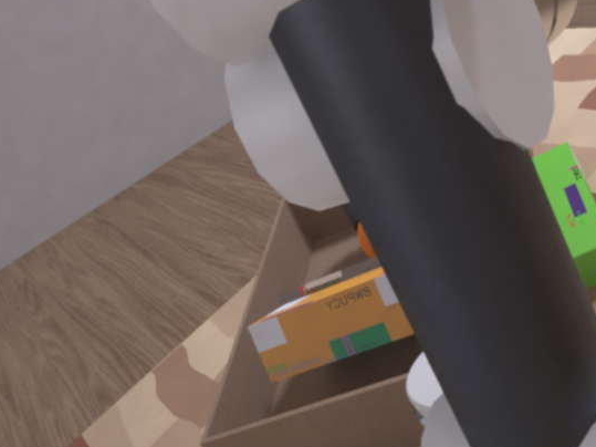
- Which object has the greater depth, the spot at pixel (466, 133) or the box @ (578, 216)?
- The box @ (578, 216).
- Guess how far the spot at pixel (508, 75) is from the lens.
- 34.5 cm.
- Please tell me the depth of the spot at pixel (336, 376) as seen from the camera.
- 86.3 cm.
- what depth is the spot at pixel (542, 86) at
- 37.2 cm.
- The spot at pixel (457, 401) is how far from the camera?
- 37.2 cm.
